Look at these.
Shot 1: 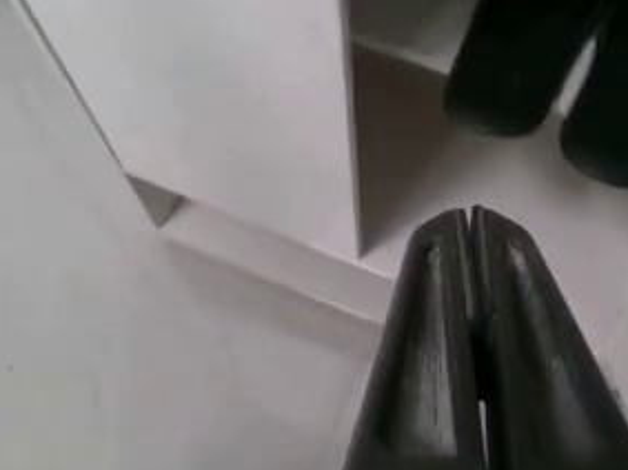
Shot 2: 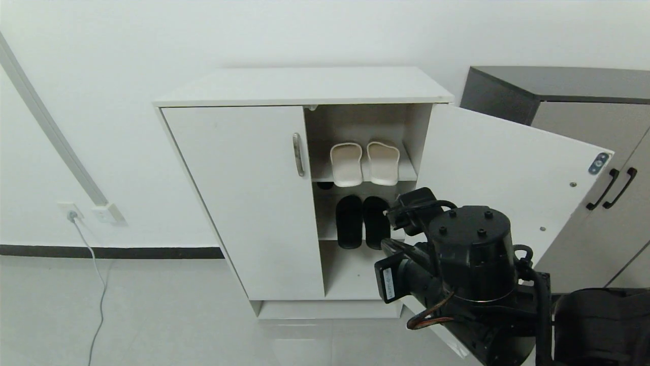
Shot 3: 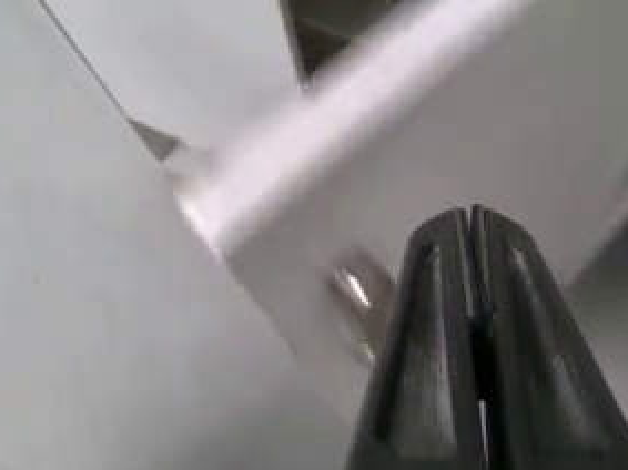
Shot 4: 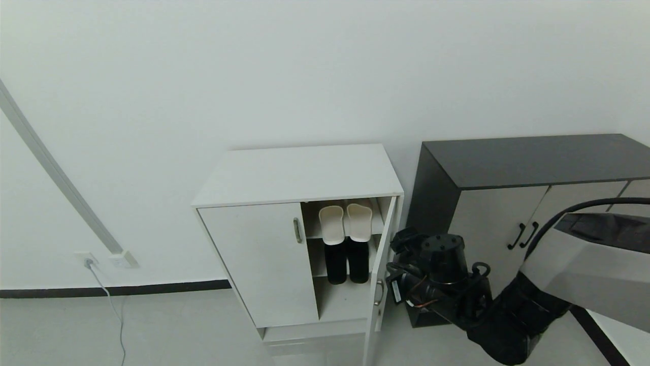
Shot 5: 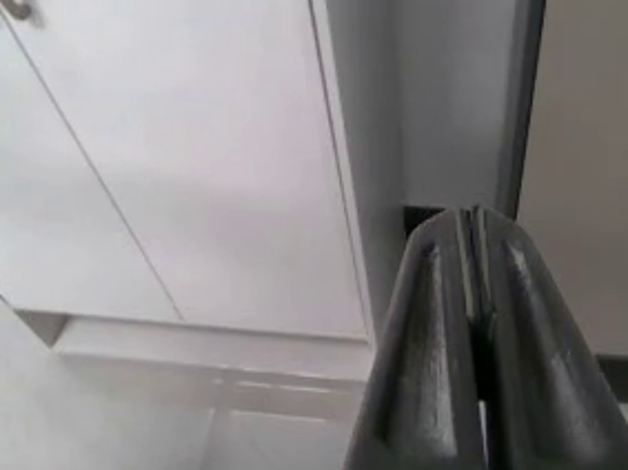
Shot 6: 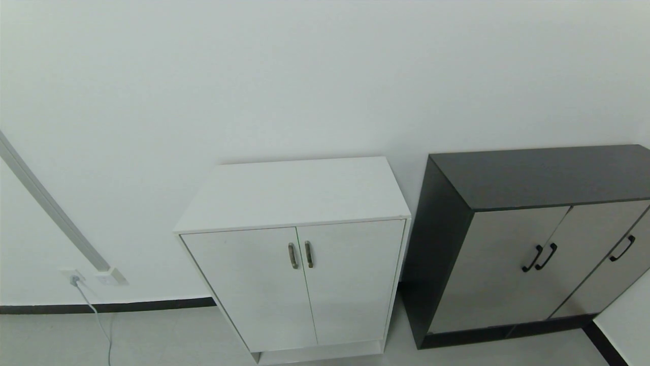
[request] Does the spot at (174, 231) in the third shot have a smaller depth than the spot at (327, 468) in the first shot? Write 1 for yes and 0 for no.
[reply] 0
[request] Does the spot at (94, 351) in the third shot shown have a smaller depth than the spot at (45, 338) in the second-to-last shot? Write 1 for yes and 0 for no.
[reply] 1
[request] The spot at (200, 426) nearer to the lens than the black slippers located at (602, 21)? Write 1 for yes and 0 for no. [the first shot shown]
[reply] 0
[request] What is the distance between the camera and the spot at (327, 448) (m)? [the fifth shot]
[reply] 1.040 m
